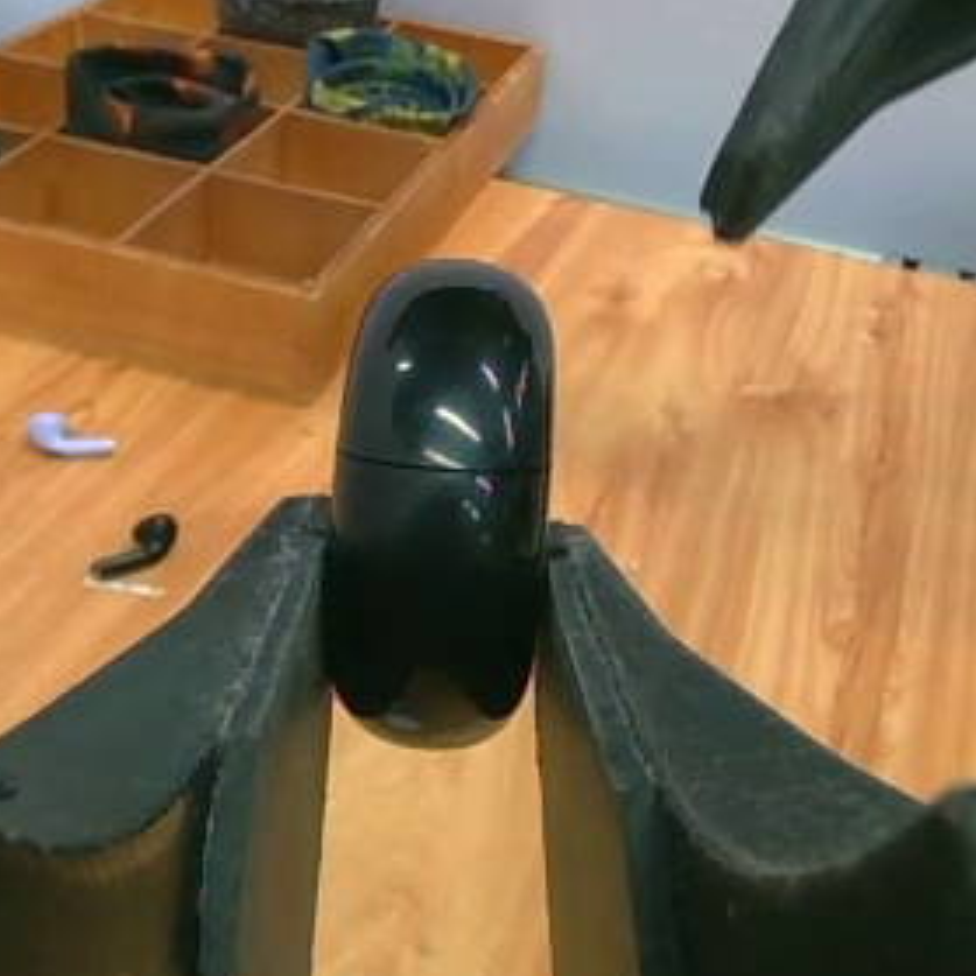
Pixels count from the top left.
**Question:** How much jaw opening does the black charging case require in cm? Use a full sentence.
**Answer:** The physical width of the black charging case comes out to 1.9cm.

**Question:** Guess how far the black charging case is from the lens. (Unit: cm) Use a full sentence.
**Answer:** The black charging case is at a depth of 11.9cm.

